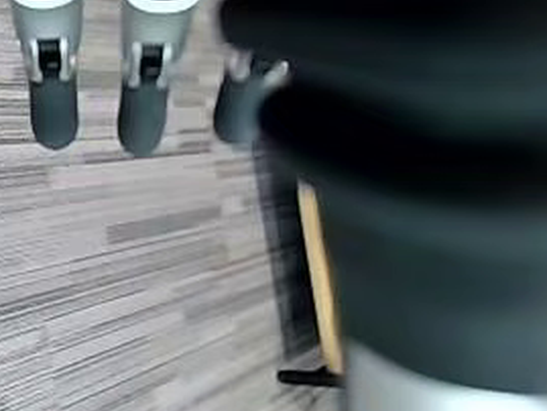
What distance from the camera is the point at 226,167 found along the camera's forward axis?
1129 mm

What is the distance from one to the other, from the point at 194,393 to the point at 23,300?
1.182ft

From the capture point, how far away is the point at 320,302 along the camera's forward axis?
1200 mm

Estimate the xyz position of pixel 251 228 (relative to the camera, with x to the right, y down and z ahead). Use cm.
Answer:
(-4.0, 4.4, 117.4)

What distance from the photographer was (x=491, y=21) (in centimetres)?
5.0

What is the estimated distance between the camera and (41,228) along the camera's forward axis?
2.564ft

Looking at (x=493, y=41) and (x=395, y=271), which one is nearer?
(x=493, y=41)

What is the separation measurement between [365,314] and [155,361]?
2.946 ft

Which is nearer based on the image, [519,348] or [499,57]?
[499,57]

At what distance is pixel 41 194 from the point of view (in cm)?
78.7

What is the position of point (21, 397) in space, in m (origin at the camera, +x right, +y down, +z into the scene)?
(-0.307, 0.238, 0.732)

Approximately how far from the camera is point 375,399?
91mm

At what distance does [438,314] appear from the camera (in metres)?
0.078

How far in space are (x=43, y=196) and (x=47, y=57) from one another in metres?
0.691

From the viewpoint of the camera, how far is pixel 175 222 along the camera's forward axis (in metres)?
1.002

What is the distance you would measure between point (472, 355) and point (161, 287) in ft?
2.977

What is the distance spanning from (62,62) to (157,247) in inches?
32.70

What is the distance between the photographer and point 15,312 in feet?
2.416

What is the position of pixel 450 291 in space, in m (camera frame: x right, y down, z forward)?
(0.019, 0.010, 0.076)
